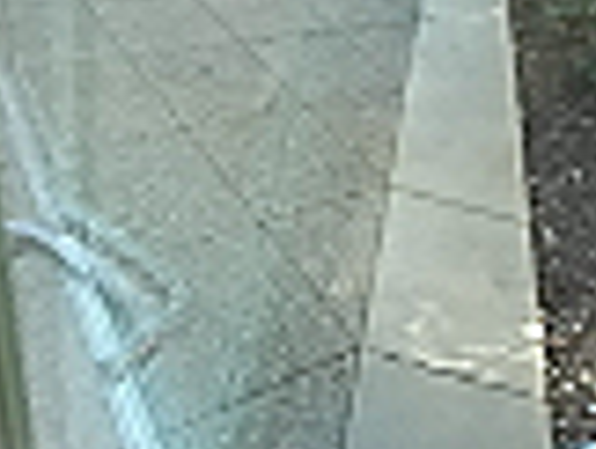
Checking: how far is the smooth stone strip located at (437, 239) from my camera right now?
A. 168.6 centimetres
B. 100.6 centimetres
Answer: A. 168.6 centimetres
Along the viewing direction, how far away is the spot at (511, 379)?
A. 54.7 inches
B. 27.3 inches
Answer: A. 54.7 inches
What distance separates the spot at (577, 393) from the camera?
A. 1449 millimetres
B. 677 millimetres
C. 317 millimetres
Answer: A. 1449 millimetres
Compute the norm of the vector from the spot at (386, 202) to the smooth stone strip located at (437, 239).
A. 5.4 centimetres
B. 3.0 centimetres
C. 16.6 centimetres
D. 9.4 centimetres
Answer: C. 16.6 centimetres
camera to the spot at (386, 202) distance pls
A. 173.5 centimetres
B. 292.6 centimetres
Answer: A. 173.5 centimetres
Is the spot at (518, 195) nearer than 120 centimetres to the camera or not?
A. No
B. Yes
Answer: A. No
